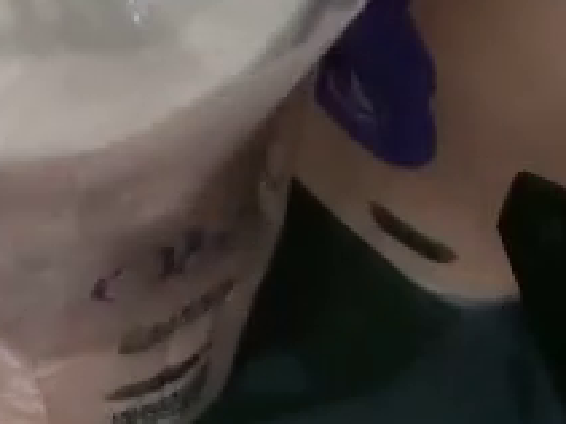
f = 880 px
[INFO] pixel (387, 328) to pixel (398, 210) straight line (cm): 4
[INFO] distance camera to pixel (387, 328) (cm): 27
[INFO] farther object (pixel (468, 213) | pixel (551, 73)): pixel (468, 213)
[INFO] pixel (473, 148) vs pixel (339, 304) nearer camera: pixel (473, 148)
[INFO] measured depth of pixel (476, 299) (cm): 27
